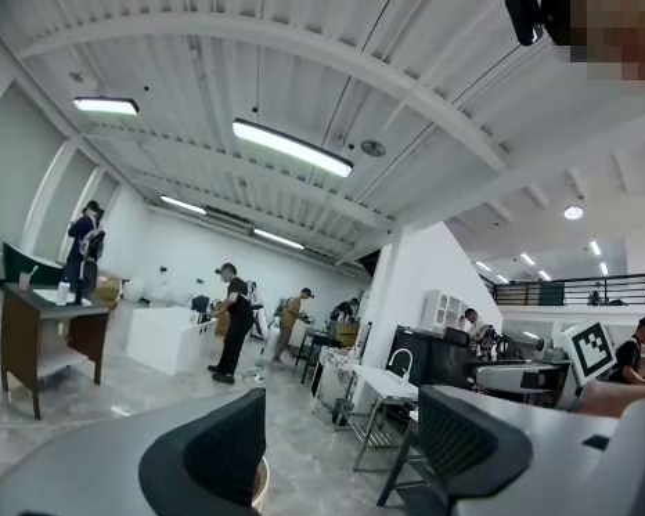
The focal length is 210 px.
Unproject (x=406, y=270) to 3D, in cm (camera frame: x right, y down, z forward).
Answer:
(109.2, 14.8, 258.4)

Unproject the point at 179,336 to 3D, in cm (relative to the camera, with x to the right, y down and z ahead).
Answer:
(-169.5, 86.6, 209.9)

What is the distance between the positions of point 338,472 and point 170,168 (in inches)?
205.12

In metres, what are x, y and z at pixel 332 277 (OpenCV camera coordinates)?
(0.277, 0.523, 5.620)

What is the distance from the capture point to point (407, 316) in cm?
342.4

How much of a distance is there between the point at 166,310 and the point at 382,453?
345.2 centimetres

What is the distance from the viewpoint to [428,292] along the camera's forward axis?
361.9 centimetres

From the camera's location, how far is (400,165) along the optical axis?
2.077m

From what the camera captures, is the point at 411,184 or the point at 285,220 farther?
the point at 285,220

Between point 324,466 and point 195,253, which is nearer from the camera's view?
point 324,466

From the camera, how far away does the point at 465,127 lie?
1.211 m

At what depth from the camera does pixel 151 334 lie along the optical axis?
203.3 centimetres

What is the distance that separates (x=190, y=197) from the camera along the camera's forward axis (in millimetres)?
4338

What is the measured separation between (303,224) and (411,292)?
2.680 metres

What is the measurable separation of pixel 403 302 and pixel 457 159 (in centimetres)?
174.8

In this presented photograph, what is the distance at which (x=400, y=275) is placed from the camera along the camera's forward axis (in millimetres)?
2551

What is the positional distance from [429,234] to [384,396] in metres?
3.407

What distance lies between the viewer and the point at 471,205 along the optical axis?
178.2cm

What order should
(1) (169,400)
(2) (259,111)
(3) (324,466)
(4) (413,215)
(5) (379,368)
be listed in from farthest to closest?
(4) (413,215) > (5) (379,368) > (2) (259,111) > (1) (169,400) > (3) (324,466)

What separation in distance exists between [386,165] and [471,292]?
3.615 m

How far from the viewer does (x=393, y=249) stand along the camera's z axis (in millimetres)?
2747

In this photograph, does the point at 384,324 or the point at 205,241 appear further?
the point at 205,241

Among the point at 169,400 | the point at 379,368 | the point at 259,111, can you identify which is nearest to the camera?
the point at 169,400
